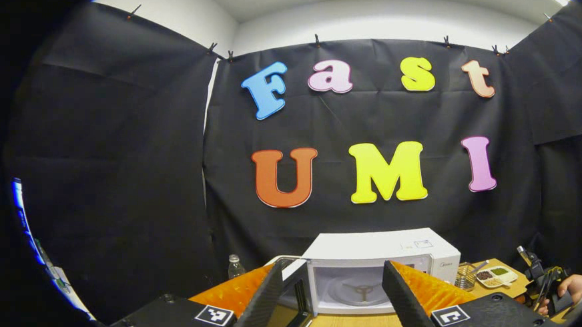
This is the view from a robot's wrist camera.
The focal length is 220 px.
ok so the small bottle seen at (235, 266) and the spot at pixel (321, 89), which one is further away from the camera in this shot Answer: The spot at pixel (321, 89)
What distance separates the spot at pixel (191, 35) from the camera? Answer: 116.2 cm
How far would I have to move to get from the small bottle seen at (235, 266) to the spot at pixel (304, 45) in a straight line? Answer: 119.2 cm
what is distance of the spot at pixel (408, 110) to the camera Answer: 81.9 cm
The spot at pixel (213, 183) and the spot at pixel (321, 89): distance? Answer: 70.8 cm
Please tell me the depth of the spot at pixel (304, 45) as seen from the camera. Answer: 102.1 cm
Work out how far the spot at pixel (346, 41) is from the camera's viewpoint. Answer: 96.1 cm
